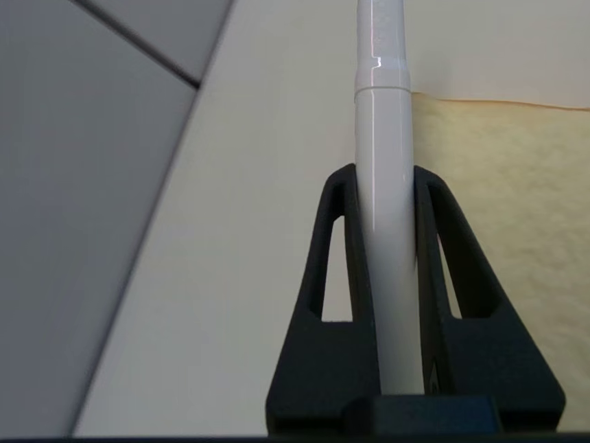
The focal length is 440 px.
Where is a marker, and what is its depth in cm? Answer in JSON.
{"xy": [383, 189], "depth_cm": 12.1}
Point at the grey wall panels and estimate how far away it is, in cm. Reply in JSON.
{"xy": [12, 189], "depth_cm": 17.1}
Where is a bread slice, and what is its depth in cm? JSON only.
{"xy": [581, 258], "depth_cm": 14.0}
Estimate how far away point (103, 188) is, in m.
0.204
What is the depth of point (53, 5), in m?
0.168
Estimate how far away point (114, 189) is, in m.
0.210
